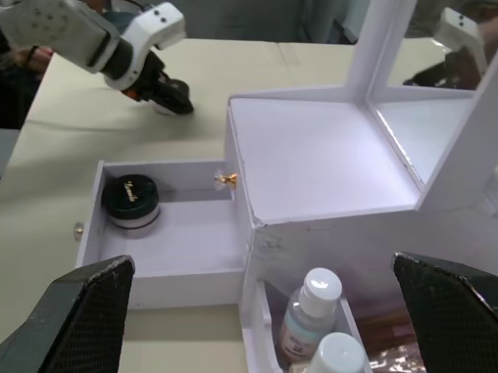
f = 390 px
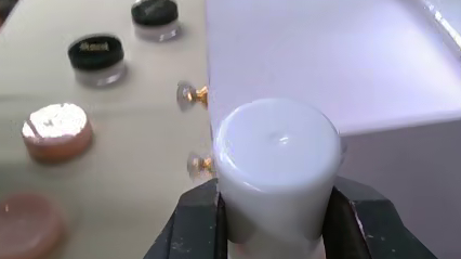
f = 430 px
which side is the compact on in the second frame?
left
